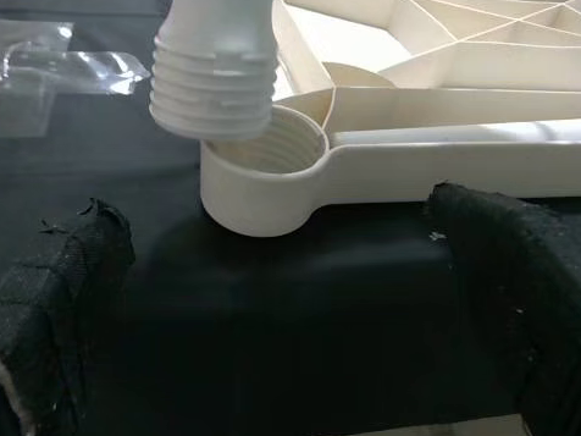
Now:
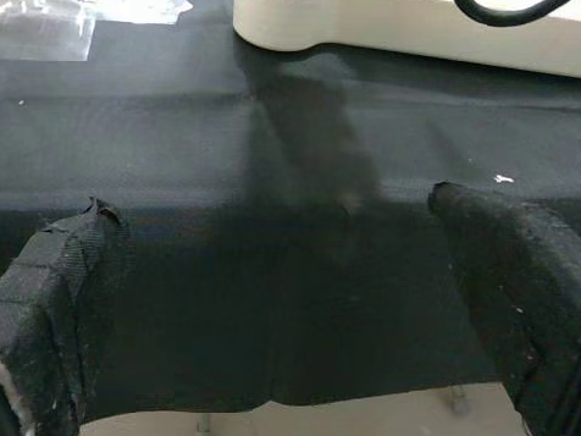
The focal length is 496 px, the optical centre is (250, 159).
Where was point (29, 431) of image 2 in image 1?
on the gripper
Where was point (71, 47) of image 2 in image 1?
[30, 121]
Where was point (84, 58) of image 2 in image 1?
[43, 132]
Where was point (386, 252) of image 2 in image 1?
[332, 314]
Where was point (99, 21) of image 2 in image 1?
[59, 94]
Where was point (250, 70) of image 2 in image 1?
hidden
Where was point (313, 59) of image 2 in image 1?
hidden
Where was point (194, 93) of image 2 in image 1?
[148, 164]
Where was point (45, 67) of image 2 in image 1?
[4, 144]
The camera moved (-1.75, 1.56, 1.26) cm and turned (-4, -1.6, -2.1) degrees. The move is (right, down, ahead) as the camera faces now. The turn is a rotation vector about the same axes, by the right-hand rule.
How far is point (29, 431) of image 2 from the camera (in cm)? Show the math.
Same point in image 1: it moves with the camera, so can't triangulate
Estimated depth: about 6.6 cm
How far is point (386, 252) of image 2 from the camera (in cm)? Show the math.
Same point in image 1: (332, 314)
Lens distortion: small
Corrected for the turn = (332, 314) rotated by (4, 1.6, 2.1) degrees = (340, 280)
Parallax in x = 340 - 386 = -46 px
Pixels from centre = 340 - 250 = 90 px
Depth = (focal length * move right - pixels from centre * move ahead) / parallax = (496 * (-1.75) - 90 * 1.26) / (-46) = (-868 - 113.4) / (-46) = -981.4 / (-46) = 21.3 cm
